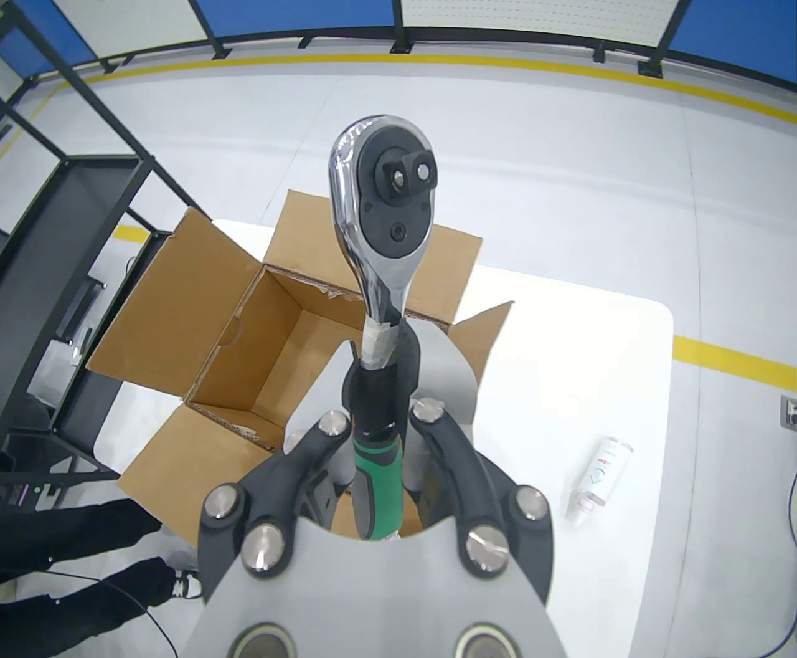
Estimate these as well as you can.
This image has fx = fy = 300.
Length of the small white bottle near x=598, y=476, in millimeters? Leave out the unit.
137
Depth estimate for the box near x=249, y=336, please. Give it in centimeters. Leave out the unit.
46.8
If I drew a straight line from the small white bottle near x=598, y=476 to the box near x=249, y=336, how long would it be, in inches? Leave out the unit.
21.6
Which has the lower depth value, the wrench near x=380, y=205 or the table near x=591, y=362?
wrench
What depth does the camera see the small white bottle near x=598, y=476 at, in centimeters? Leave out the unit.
40.5
